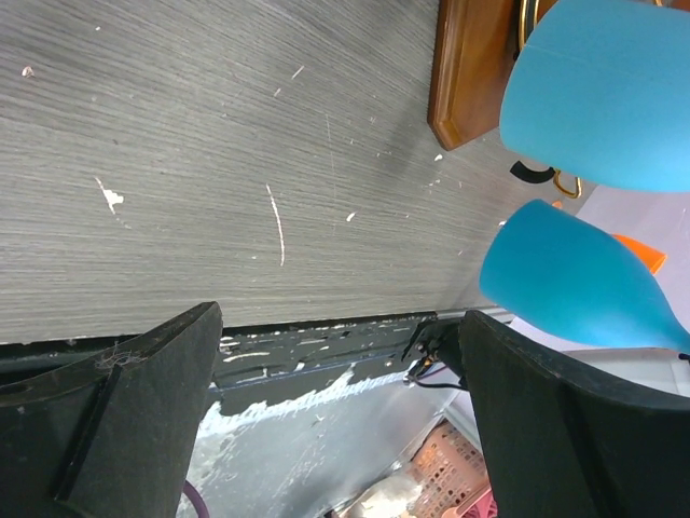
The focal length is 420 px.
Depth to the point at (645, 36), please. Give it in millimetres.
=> approximately 166mm
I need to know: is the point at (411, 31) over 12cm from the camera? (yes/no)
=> yes
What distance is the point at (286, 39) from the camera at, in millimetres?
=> approximately 236mm
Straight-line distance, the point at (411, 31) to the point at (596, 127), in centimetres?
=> approximately 16.2cm
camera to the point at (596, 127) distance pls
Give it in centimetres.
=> approximately 17.7cm
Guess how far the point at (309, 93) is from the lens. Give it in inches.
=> approximately 10.5in
